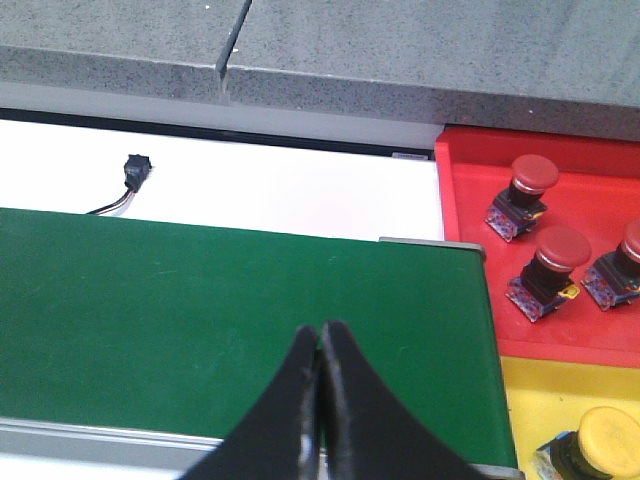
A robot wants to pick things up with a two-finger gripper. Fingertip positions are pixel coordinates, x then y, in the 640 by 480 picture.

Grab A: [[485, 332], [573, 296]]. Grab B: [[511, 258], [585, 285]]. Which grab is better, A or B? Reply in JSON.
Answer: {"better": "B", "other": "finger_hits_object"}

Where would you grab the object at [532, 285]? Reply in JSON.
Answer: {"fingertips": [[504, 266], [595, 272]]}

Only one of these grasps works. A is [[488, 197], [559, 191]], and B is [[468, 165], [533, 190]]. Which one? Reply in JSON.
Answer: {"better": "A", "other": "finger_hits_object"}

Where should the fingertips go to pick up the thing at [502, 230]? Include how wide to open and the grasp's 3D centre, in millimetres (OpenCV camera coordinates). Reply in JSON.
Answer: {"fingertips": [[490, 180], [558, 208]], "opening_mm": 59, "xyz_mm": [179, -30, 428]}

